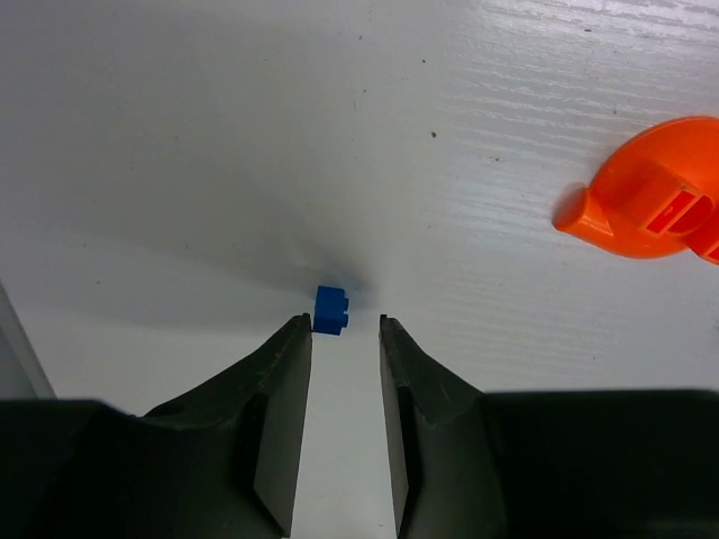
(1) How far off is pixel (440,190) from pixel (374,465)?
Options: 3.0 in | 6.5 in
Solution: 6.5 in
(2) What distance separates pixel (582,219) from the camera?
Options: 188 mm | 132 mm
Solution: 132 mm
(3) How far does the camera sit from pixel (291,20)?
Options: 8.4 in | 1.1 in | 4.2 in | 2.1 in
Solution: 4.2 in
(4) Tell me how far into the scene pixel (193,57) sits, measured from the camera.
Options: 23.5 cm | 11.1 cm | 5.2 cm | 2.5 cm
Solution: 11.1 cm
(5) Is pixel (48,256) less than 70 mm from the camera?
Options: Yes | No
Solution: No
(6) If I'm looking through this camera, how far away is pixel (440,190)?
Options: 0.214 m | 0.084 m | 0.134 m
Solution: 0.134 m
